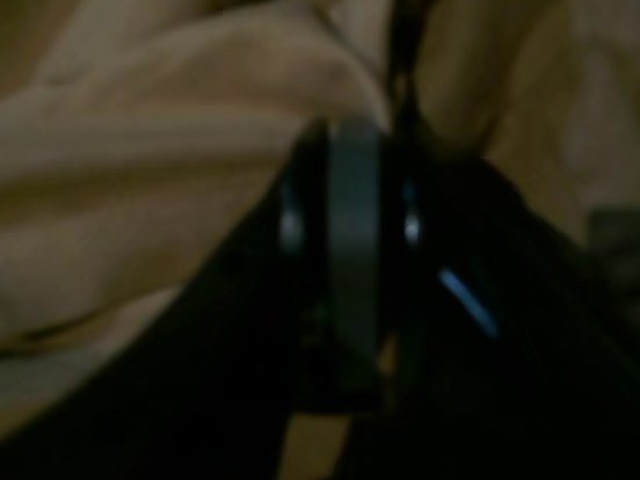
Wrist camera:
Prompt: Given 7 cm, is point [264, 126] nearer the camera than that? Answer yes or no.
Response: no

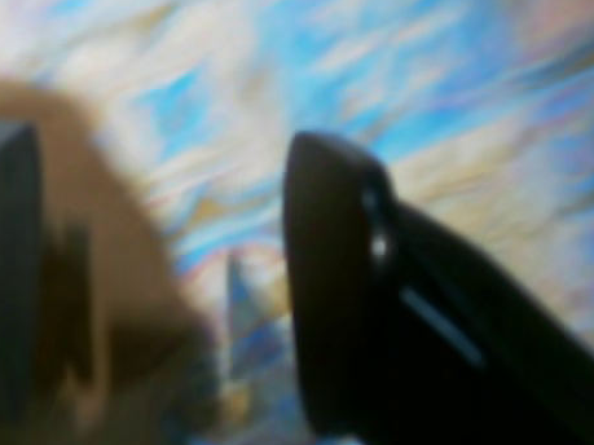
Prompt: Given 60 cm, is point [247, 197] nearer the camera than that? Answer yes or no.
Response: yes

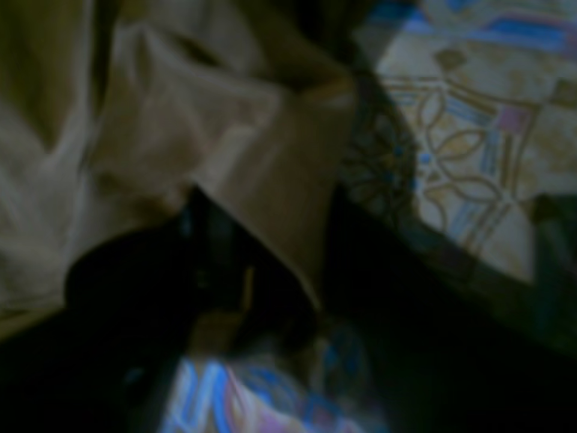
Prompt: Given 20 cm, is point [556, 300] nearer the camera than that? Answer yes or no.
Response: yes

